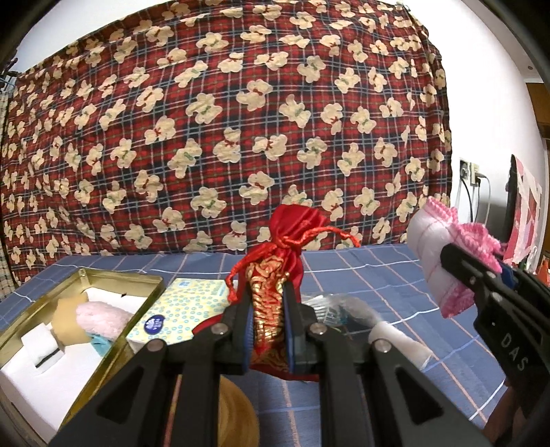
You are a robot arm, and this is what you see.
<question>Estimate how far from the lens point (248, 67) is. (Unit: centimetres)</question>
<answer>About 34.8 cm from the camera.</answer>
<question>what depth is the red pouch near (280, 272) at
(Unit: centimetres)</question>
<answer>The depth is 11.3 cm.</answer>
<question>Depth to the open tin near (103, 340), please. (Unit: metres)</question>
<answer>Somewhere near 0.146 m.</answer>
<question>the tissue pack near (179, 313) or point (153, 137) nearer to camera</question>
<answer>The tissue pack near (179, 313).</answer>
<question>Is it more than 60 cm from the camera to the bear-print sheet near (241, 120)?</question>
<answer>No.</answer>
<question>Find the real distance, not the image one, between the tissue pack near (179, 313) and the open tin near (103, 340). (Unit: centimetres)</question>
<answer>About 9.6 cm apart.</answer>
